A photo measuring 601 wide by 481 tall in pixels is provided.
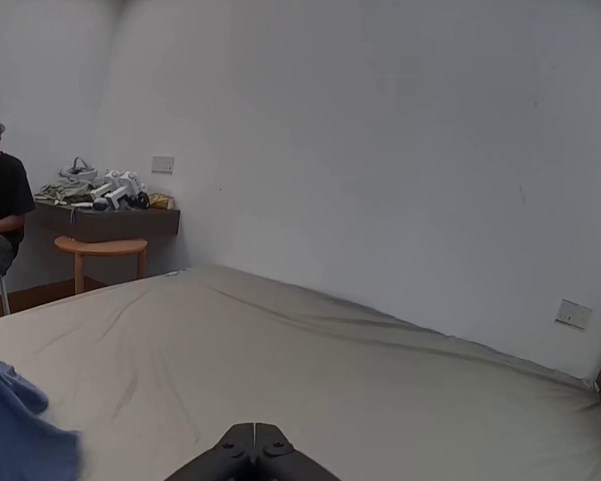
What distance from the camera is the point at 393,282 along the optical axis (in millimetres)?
1336

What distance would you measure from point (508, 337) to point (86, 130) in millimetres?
2784

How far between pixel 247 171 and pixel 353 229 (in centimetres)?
59.1

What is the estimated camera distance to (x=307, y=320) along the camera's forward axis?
1.120m

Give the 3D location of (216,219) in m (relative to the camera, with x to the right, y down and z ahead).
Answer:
(-0.438, -0.119, 1.641)

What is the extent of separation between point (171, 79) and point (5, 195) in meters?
1.144

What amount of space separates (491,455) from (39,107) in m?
2.705

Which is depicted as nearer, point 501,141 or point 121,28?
point 501,141

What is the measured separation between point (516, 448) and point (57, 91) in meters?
2.827

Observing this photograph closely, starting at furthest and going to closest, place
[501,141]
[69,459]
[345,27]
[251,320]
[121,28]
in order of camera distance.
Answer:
[121,28] → [345,27] → [501,141] → [251,320] → [69,459]

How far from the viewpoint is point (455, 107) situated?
3.919 ft

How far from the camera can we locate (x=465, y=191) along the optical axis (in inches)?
47.55

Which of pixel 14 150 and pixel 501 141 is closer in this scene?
pixel 501 141

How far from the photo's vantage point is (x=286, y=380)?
0.723 metres

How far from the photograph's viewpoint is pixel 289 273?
1507 mm

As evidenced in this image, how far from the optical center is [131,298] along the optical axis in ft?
3.278

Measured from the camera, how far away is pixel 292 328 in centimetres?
103.8

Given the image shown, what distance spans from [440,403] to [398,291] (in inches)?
24.99

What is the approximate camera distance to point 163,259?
1798 millimetres

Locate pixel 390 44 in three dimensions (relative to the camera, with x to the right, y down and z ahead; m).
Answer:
(0.422, -0.886, 1.262)

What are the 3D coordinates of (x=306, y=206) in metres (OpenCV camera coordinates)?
(0.028, -0.157, 1.456)

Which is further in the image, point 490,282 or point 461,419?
point 490,282

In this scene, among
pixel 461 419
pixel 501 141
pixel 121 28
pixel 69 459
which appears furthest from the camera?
pixel 121 28
